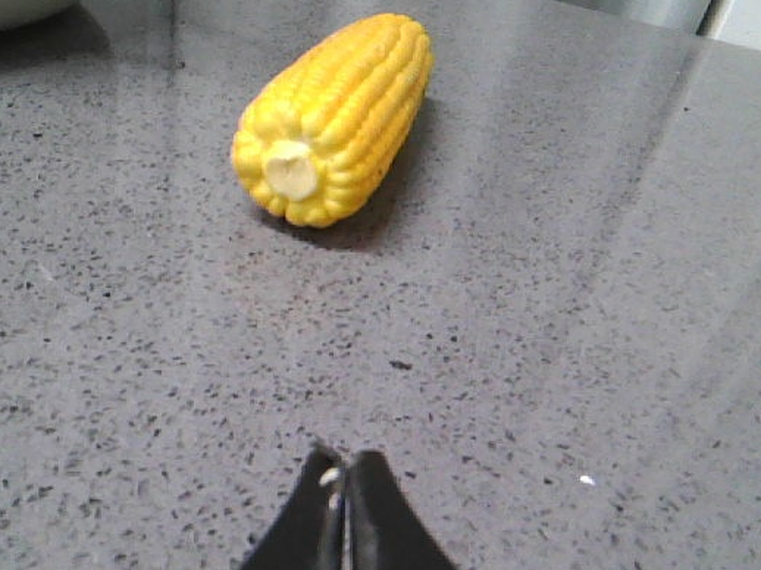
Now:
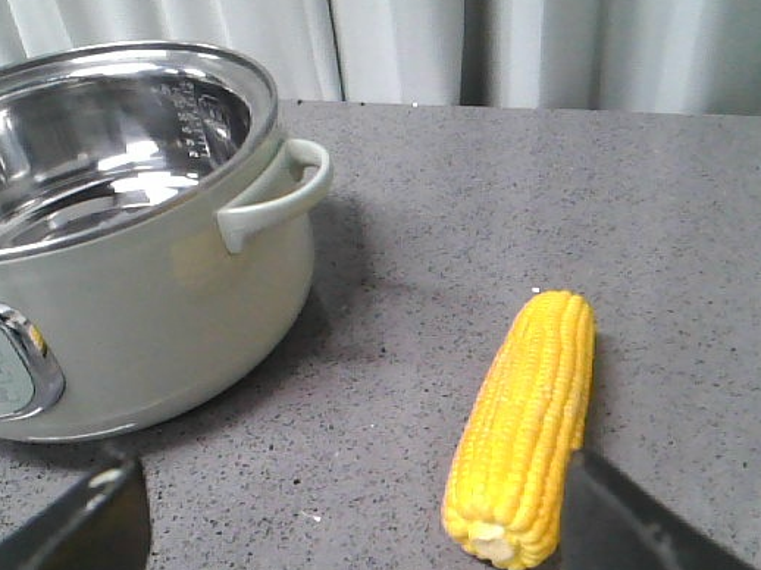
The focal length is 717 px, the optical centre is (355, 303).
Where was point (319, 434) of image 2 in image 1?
[81, 106]
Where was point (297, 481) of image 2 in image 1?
[39, 135]
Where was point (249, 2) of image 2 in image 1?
out of view
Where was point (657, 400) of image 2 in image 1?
[486, 148]
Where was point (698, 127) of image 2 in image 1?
[538, 3]
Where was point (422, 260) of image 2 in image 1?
[244, 17]
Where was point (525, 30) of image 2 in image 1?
out of view
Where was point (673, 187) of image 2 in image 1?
[512, 29]
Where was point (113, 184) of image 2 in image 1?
out of view
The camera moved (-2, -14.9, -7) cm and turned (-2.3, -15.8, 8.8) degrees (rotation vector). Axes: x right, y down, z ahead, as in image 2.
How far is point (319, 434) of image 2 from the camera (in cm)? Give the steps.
Match in image 1: (81, 106)
Lens distortion: small
With the camera's turn undone = (81, 106) rotated by (2.3, 15.8, -8.8) degrees = (262, 116)
Shift in y = 116 - 434 = -318 px
Pixels from centre = 116 - 303 = -187 px
Depth = (focal length × move down - pixels from centre × move ahead) / shift = (717 × (-14.9) - (-187) × (-7)) / (-318) = (-10683.3 - 1309) / (-318) = -11992.3 / (-318) = 37.7 cm
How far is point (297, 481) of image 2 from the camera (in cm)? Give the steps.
Match in image 1: (39, 135)
Lens distortion: small
With the camera's turn undone = (39, 135) rotated by (2.3, 15.8, -8.8) degrees = (230, 152)
Shift in y = 152 - 481 = -329 px
Pixels from centre = 152 - 303 = -151 px
Depth = (focal length × move down - pixels from centre × move ahead) / shift = (717 × (-14.9) - (-151) × (-7)) / (-329) = (-10683.3 - 1057) / (-329) = -11740.3 / (-329) = 35.7 cm
